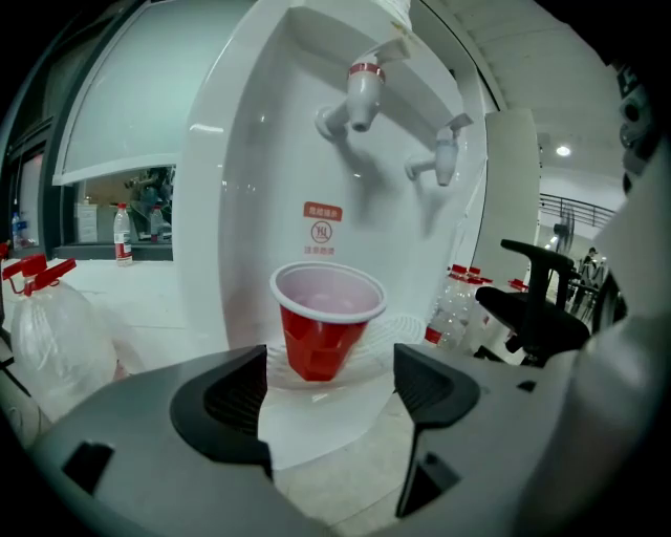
The camera is separated from the surface at <351, 242> by 0.14 m.
The estimated depth of the surface at <452, 143> from the camera is 0.11 m.
Seen from the camera, the surface at <453, 334> lies at a depth of 0.56 m.
